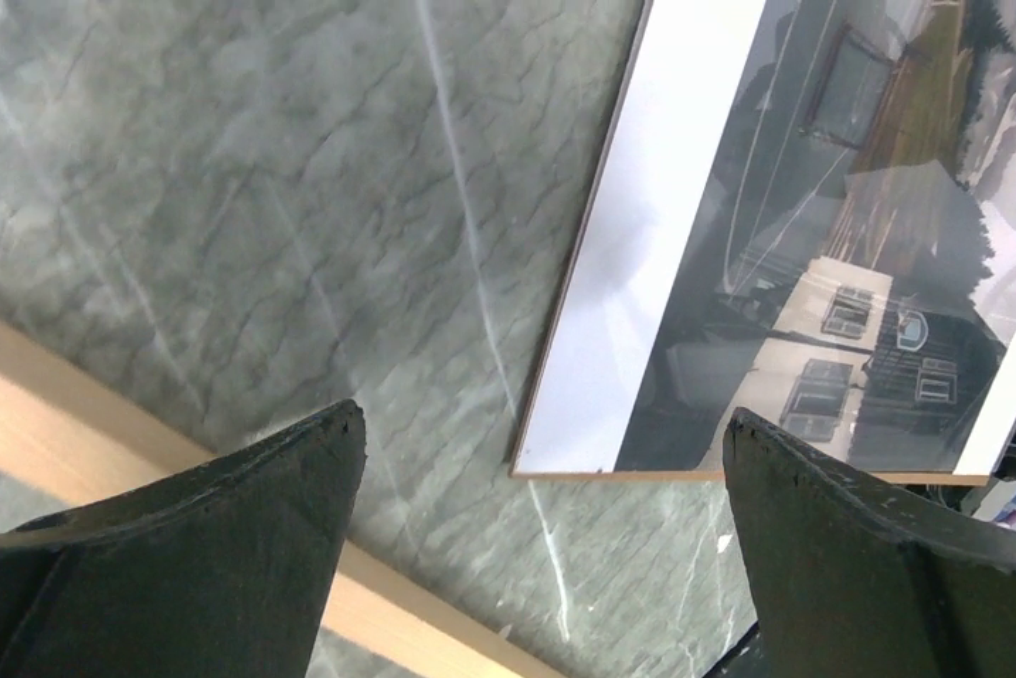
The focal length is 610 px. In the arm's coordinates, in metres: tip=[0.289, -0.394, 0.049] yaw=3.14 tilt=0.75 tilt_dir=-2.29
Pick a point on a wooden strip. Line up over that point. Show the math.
Wooden strip: pixel (58, 431)
Going straight down, the gripper lands at: (486, 369)
Offset right in the picture ≈ -0.093 m
Offset up in the picture ≈ 0.013 m (measured parallel to the ground, though from here the point appears below the landing spot)
Picture right, in the arm's axes = (cos(yaw), sin(yaw)) = (cos(3.14), sin(3.14)) = (-1.000, 0.002)
Picture up, in the arm's axes = (-sin(yaw), cos(yaw)) = (-0.002, -1.000)
Move = offset right × picture right + offset up × picture up = -0.093 × (-1.000, 0.002) + 0.013 × (-0.002, -1.000) = (0.093, -0.013) m
New position = tip + move = (0.289, -0.394) + (0.093, -0.013) = (0.382, -0.407) m
Distance to move = √(0.093² + (-0.013)²) = 0.094 m
Lined up before the move (within 0.02 m)? 0.094 ≥ 0.02, so no
